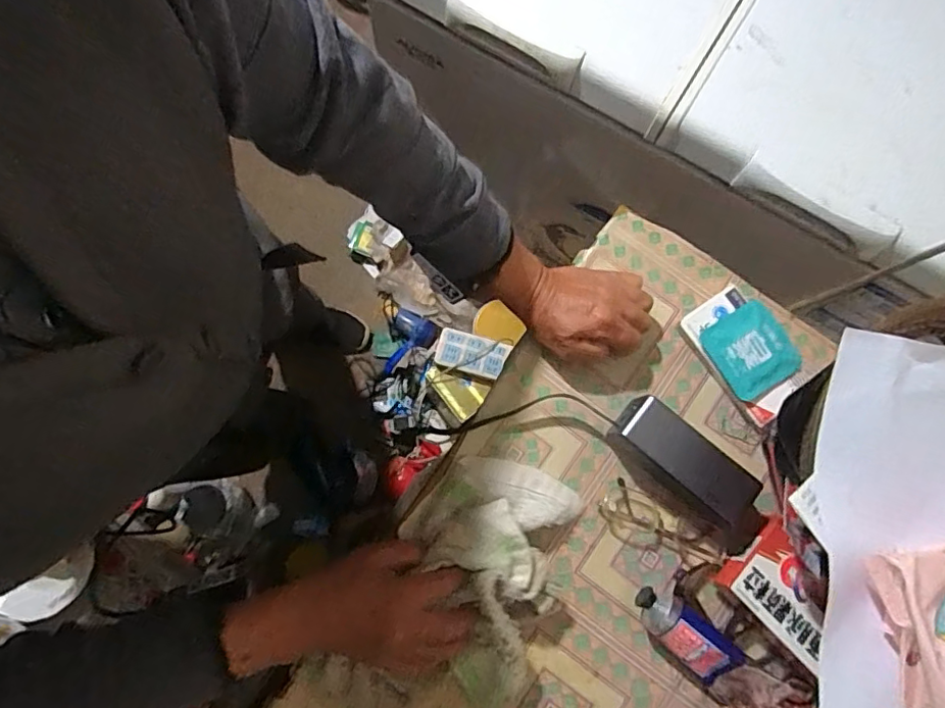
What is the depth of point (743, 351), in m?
0.557
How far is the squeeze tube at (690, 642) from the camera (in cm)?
50.7
